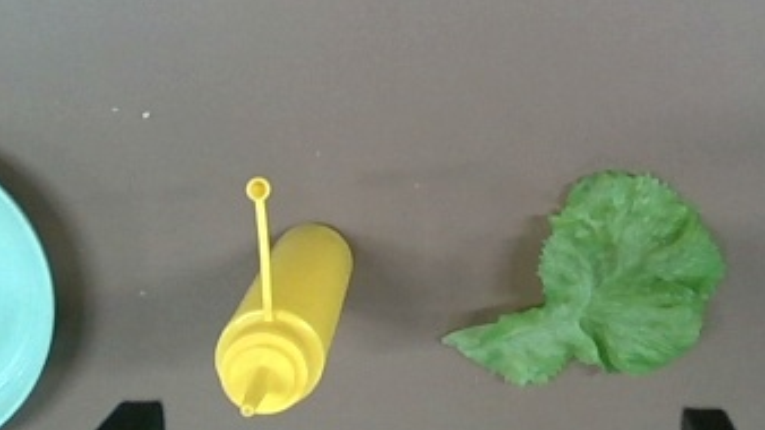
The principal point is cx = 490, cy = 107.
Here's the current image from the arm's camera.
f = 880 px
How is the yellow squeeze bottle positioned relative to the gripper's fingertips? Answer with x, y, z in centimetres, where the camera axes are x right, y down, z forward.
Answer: (-8.3, 4.7, 20.8)
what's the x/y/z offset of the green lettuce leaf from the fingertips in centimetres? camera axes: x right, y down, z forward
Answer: (9.6, 3.6, 35.9)
